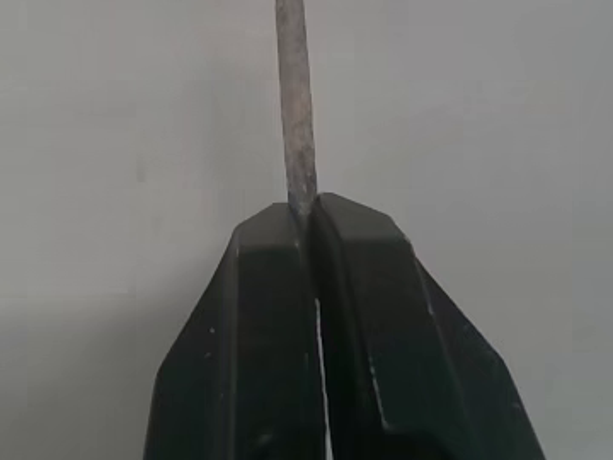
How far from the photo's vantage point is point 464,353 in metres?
0.068

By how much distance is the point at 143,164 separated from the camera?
4.64 inches

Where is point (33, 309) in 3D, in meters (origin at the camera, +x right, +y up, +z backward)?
(-0.044, -0.013, -0.107)

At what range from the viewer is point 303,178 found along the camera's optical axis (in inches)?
4.20

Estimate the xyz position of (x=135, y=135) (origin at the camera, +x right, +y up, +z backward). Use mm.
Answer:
(-31, 17, -119)

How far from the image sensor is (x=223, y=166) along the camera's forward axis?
0.119 m

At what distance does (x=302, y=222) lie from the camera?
0.299 ft

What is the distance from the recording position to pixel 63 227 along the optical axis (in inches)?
4.44

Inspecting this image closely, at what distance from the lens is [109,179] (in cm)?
11.6

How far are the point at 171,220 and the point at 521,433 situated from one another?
70 millimetres

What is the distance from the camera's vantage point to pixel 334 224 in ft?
0.264

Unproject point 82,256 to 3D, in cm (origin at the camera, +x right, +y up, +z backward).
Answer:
(-3.8, -0.4, -11.2)

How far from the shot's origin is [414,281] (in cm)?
7.2
